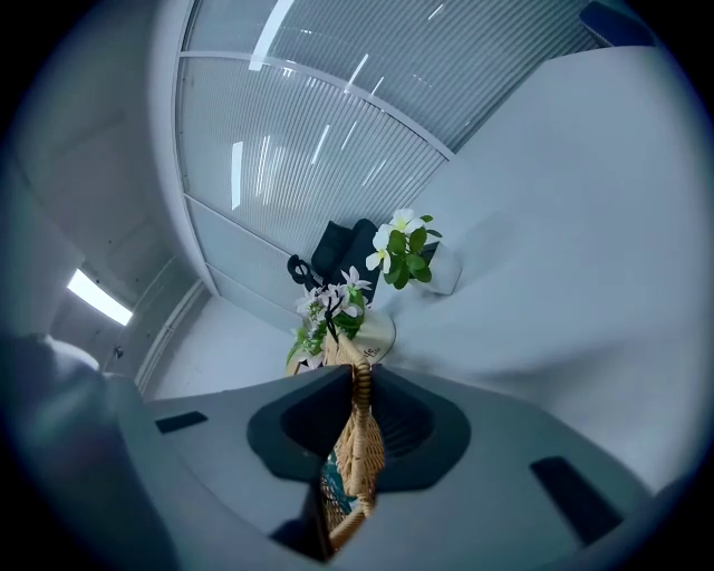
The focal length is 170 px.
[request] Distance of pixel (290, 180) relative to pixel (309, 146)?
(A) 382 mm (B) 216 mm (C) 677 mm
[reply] (B)
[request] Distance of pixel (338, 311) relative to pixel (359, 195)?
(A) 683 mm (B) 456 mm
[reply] (A)
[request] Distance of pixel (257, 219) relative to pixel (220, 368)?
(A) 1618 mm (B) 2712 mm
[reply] (B)
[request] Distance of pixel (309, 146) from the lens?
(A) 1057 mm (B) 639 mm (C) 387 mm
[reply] (B)
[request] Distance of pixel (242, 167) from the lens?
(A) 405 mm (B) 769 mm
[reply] (B)
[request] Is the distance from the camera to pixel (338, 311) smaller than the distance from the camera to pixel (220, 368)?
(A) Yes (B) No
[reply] (A)
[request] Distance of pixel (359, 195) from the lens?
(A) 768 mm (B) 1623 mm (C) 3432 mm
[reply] (A)
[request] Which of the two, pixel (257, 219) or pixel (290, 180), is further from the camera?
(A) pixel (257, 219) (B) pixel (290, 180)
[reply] (A)
